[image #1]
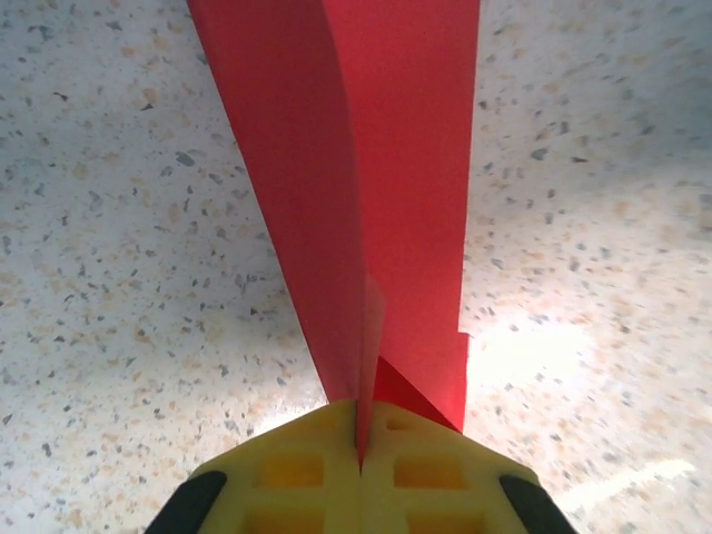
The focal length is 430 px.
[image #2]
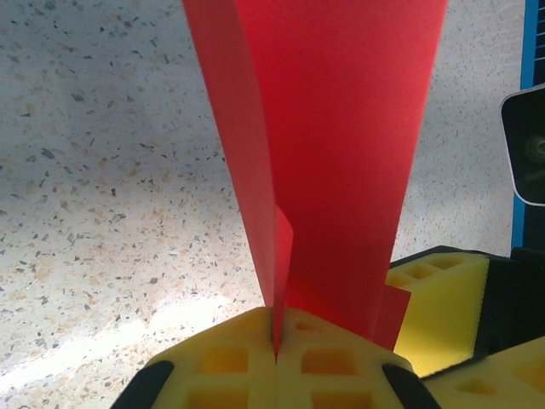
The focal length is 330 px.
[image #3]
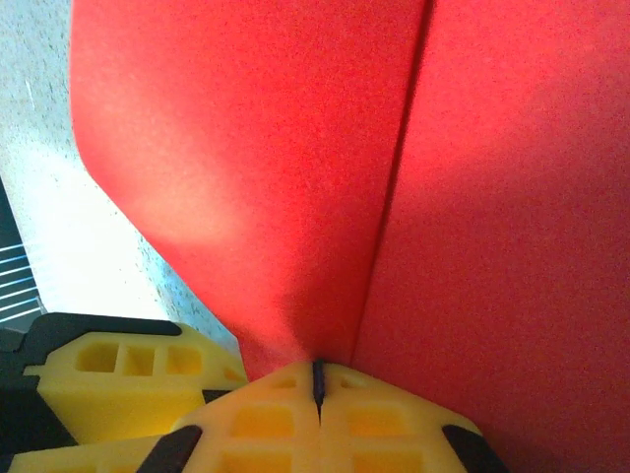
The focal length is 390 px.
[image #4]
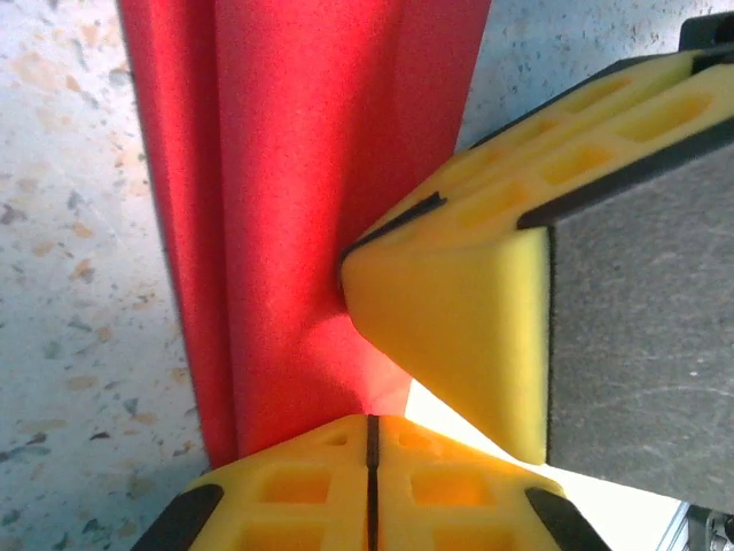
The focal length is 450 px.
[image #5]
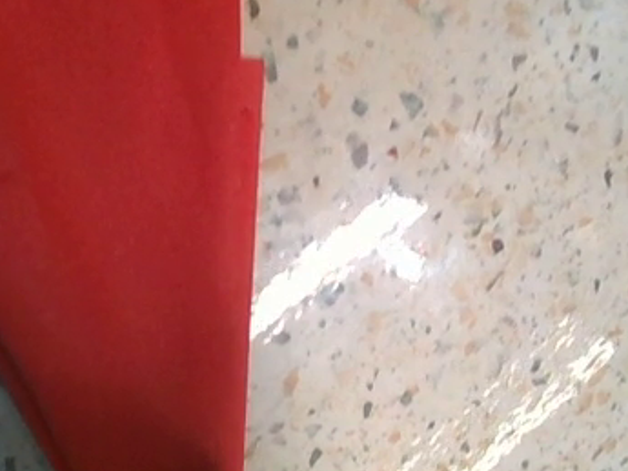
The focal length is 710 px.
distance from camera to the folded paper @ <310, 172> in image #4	7.2 cm.
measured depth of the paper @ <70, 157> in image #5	7.4 cm.
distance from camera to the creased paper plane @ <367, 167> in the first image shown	11.5 cm.
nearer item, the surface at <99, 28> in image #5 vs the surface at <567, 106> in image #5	The surface at <99, 28> in image #5.
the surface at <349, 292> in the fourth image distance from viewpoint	7.8 cm.
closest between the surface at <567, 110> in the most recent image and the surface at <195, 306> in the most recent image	The surface at <195, 306> in the most recent image.
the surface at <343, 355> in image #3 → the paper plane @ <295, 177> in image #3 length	4.1 cm.
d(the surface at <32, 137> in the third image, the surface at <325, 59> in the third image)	30.4 cm.
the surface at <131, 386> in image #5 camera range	8.2 cm.
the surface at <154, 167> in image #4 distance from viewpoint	6.2 cm.
